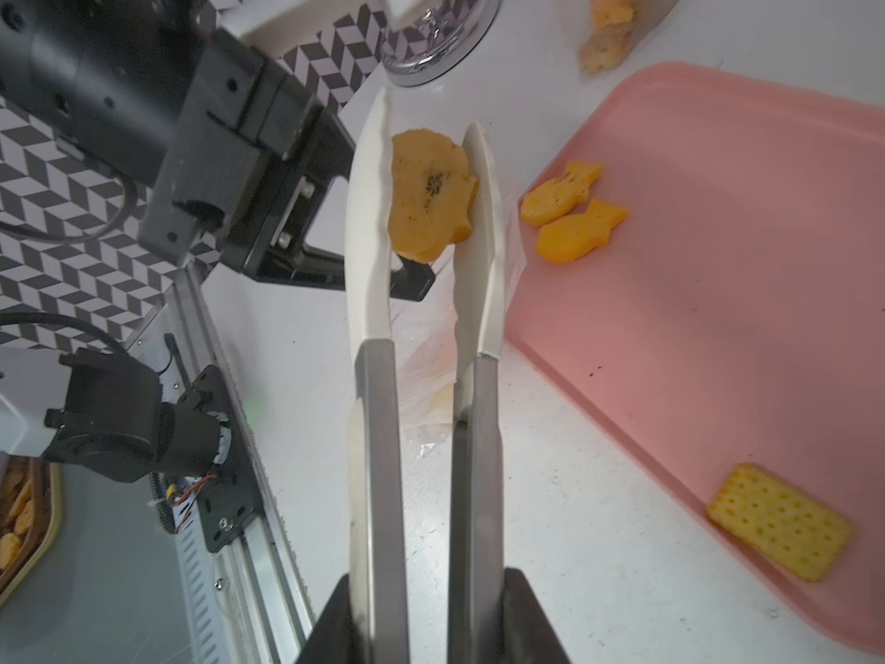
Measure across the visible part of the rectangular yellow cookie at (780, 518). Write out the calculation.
True span ≈ 3.2 cm
Edges: (760, 550), (799, 491)
Apparent span = √((799 - 760)² + (550 - 491)²) = 71 px
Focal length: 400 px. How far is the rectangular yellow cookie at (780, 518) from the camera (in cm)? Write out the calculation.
Distance = focal length × true span / apparent span = 400 × 3.2 / 71 = 18.0 cm
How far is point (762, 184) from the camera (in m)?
0.24
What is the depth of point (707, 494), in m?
0.21
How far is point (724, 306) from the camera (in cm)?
23.3
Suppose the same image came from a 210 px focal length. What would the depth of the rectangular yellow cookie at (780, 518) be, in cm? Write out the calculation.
Distance = focal length × true span / apparent span = 210 × 3.2 / 71 = 9.5 cm
